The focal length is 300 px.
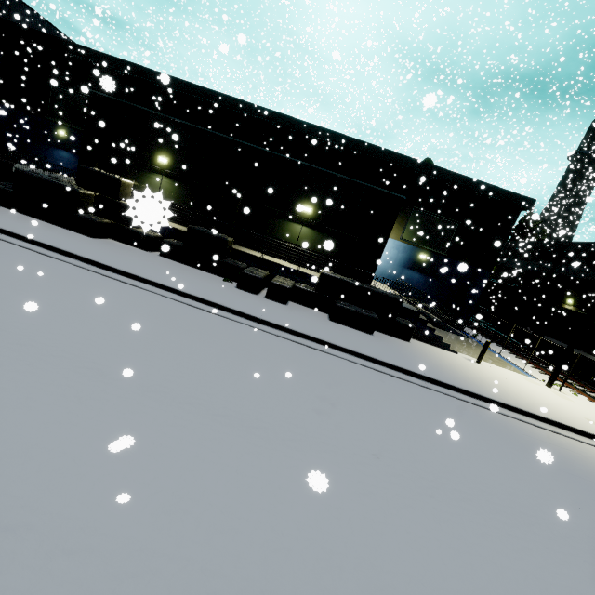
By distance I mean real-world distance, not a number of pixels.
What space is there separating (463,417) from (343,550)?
6447 millimetres

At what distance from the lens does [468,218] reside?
22.8m

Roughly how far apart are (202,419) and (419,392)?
22.8ft

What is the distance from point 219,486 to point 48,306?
6.06 m

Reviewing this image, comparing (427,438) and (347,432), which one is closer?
(347,432)

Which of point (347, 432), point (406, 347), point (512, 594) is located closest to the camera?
point (512, 594)

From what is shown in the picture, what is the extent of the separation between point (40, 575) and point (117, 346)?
4247 mm

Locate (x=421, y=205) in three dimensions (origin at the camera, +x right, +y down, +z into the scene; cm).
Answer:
(957, -706, 2294)

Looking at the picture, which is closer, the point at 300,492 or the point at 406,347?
the point at 300,492

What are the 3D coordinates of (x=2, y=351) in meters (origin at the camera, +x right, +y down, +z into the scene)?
(-4.96, 0.91, 5.00)

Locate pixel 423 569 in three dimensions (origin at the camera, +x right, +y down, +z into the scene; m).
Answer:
(1.59, 3.44, 3.77)

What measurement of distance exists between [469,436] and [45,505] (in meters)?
8.42

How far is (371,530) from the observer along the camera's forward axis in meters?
4.07

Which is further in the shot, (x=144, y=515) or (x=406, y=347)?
(x=406, y=347)

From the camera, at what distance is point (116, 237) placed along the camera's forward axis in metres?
14.0

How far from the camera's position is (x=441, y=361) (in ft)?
41.4

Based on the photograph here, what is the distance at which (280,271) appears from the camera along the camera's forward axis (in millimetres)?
14734

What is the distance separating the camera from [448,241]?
76.8 ft

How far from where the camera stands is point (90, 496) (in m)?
3.31

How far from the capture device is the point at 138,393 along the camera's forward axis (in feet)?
16.8

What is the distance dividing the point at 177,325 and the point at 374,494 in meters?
6.14

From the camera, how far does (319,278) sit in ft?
44.9

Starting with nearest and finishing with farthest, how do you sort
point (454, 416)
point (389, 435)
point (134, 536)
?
1. point (134, 536)
2. point (389, 435)
3. point (454, 416)
